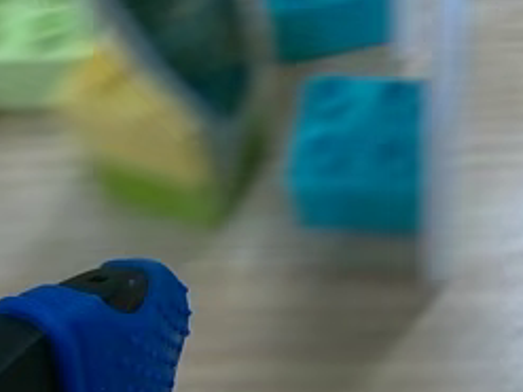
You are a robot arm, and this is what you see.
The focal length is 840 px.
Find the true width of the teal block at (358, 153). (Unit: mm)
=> 31
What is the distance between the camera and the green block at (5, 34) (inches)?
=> 8.3
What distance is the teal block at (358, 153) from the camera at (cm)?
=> 19.5
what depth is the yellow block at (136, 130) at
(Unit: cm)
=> 18.7
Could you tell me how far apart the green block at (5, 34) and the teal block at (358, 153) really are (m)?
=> 0.097
